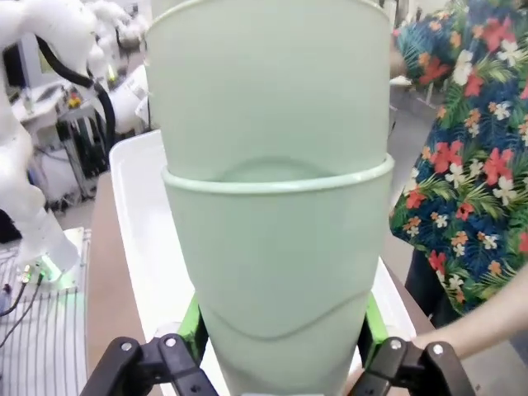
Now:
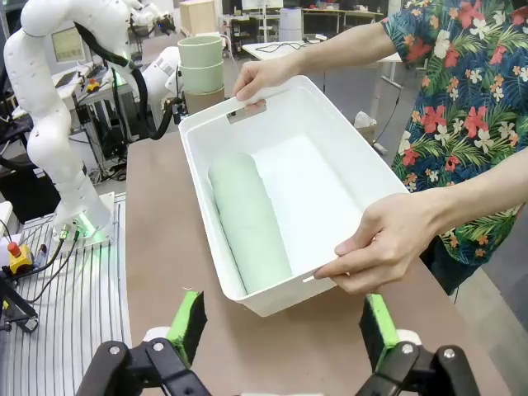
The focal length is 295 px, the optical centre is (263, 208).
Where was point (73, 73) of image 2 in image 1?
[56, 86]
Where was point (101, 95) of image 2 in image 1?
[83, 111]
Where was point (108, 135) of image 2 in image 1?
[89, 154]
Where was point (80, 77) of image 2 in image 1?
[63, 91]
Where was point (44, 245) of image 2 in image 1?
[7, 285]
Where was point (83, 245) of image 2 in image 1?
[48, 290]
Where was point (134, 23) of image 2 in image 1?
[120, 36]
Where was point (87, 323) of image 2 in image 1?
[52, 383]
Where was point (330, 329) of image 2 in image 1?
out of view
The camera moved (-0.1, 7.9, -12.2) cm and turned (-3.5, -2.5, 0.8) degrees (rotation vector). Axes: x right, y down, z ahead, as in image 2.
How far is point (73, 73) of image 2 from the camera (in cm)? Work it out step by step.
Match in image 1: (56, 86)
Lens distortion: too large to triangulate
Estimated depth: about 238.8 cm
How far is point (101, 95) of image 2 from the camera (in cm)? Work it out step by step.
Match in image 1: (83, 111)
Lens distortion: too large to triangulate
Estimated depth: about 195.1 cm
